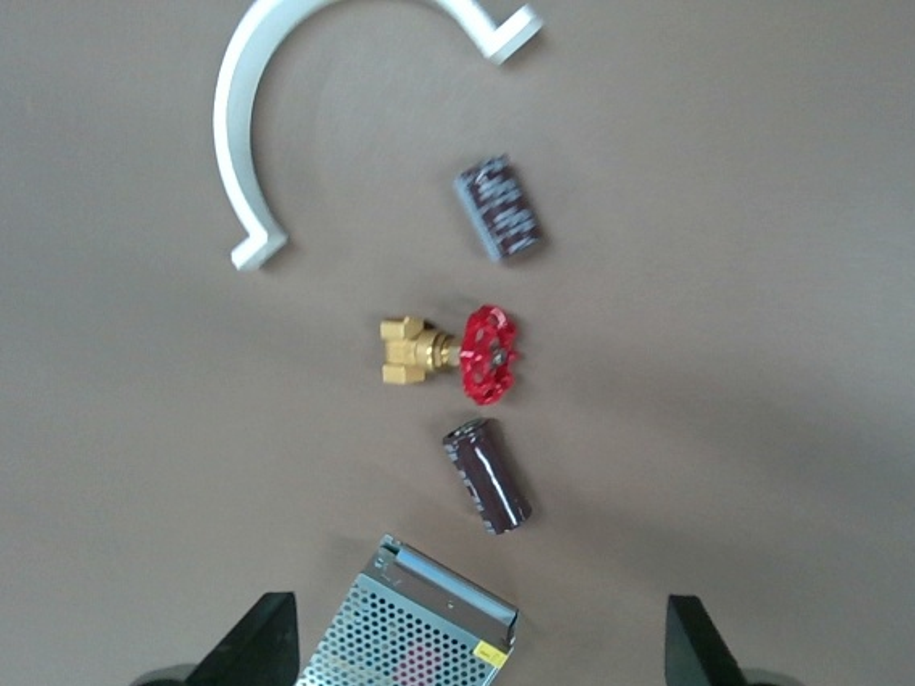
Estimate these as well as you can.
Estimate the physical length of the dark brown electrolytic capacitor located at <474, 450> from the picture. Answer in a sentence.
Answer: Taking its longest dimension, the dark brown electrolytic capacitor located at <474, 450> measures about 6.5 centimeters.
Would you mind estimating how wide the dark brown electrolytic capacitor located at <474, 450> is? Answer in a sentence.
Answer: The true width of the dark brown electrolytic capacitor located at <474, 450> is 2.6 centimeters.
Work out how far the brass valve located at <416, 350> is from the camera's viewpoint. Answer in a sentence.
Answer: The range from the camera to the brass valve located at <416, 350> is 33.7 centimeters.
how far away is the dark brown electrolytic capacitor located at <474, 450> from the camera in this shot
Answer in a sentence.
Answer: The dark brown electrolytic capacitor located at <474, 450> has a depth from the camera of 35.0 centimeters.
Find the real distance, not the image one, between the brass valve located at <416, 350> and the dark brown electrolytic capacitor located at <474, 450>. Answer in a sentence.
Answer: As the crow flies, the brass valve located at <416, 350> to the dark brown electrolytic capacitor located at <474, 450> is 6.4 centimeters.
